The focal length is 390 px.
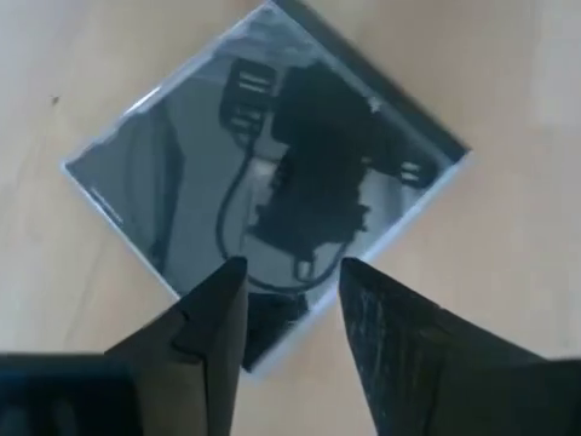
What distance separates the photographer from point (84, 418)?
0.114ft

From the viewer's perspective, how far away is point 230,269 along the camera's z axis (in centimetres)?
9.7

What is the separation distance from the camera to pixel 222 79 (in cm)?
19.1

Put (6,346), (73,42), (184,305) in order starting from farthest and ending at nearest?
(73,42) → (6,346) → (184,305)

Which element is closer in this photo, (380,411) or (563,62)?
(380,411)

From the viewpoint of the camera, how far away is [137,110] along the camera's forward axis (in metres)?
0.18

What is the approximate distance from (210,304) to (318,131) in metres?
0.13

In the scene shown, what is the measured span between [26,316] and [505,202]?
0.725ft

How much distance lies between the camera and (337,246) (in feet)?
0.59

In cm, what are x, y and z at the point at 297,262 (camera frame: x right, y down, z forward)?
(0.3, 2.0, 17.5)

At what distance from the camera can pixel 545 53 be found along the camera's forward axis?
0.709ft

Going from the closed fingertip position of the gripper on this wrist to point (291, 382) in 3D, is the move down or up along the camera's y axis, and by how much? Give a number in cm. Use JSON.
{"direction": "down", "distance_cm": 4.9}

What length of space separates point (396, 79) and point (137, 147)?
132 mm

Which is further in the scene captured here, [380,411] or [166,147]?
[166,147]

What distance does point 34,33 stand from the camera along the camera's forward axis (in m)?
0.19

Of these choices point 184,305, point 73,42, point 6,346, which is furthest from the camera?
point 73,42

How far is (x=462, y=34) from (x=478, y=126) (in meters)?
0.05

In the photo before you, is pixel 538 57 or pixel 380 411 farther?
pixel 538 57

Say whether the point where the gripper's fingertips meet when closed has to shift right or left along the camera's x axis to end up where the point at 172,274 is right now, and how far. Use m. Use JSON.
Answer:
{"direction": "left", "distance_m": 0.053}

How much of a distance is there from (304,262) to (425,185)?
2.69 inches

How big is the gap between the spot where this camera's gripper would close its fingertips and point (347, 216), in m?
0.08

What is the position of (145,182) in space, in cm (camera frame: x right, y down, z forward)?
(-6.7, -1.6, 17.6)

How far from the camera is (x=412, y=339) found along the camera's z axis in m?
0.07

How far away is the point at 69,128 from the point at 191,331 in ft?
0.51

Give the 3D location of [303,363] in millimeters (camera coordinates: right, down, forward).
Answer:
(5, 61, 165)

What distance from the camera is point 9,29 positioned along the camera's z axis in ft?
0.62

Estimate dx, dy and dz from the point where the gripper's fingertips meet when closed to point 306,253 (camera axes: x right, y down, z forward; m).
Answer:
(0.006, -0.003, 0.067)
